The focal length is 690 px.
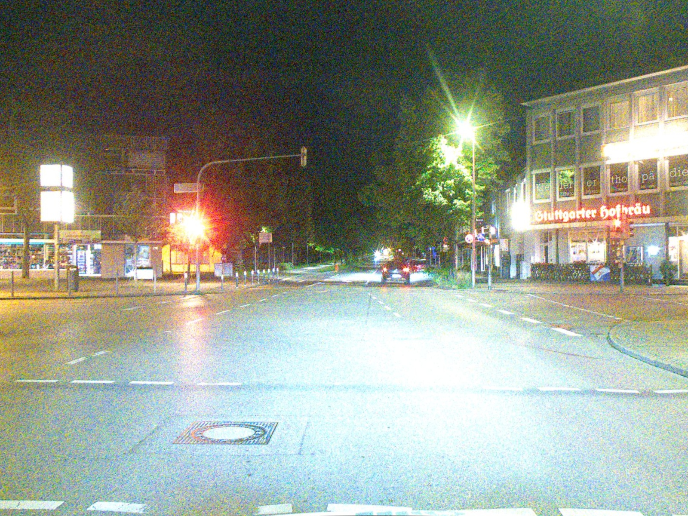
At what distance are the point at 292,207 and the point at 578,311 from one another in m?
50.5

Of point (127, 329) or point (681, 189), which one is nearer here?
point (127, 329)

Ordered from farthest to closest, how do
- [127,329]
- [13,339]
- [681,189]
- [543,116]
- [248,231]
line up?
[248,231]
[543,116]
[681,189]
[127,329]
[13,339]

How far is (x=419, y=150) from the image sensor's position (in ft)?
130

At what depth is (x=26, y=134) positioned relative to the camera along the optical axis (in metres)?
50.5

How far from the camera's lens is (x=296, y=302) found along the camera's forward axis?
24491 millimetres

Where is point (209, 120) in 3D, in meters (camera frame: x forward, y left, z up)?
(61.04, 11.73, 11.46)

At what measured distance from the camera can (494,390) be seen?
26.6 ft

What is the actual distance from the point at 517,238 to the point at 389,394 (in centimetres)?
4505

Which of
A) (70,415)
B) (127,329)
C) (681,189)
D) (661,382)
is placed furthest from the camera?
(681,189)

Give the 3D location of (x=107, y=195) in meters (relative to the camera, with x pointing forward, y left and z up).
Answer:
(52.12, 17.48, 4.41)

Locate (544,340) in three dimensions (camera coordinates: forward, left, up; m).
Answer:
(13.23, -3.86, -1.52)

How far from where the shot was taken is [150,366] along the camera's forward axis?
985 centimetres

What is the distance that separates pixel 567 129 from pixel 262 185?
27.1 meters

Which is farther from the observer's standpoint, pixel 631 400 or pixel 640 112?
pixel 640 112

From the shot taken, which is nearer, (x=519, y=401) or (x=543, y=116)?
(x=519, y=401)

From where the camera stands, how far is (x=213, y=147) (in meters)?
60.2

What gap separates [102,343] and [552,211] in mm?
31330

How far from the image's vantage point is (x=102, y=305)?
24063 mm

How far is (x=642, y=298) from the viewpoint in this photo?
2606 cm

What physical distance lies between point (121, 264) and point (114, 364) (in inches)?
1784

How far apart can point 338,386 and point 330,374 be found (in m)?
1.05

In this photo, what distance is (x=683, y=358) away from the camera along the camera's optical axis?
10060mm
